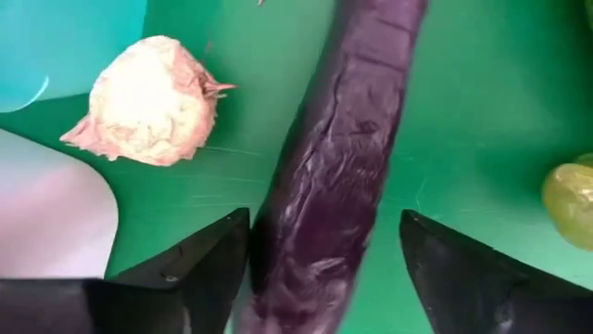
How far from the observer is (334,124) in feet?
0.295

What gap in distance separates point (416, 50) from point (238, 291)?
0.110m

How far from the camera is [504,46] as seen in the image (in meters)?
0.112

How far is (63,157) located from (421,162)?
0.500ft

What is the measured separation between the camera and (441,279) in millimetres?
80

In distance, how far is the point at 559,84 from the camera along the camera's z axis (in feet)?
0.371

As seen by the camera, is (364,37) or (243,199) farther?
(243,199)

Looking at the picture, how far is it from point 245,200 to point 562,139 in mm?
132

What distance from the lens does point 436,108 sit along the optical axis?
0.119m

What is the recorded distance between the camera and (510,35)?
11.1 centimetres

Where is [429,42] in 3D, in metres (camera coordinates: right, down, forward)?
(0.050, -0.049, 0.114)

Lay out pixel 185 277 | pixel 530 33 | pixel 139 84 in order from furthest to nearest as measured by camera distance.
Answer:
pixel 530 33
pixel 139 84
pixel 185 277

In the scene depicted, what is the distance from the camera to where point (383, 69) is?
9.3 cm

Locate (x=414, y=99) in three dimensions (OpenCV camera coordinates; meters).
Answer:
(0.046, -0.028, 0.119)

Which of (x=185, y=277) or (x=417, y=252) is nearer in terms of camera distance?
(x=185, y=277)

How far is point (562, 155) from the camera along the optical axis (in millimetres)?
119

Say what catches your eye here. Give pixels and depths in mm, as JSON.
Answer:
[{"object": "garlic bulb", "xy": [148, 102], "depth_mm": 88}, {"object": "long purple eggplant", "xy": [343, 159], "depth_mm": 91}]

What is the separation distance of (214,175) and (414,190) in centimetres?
8.6
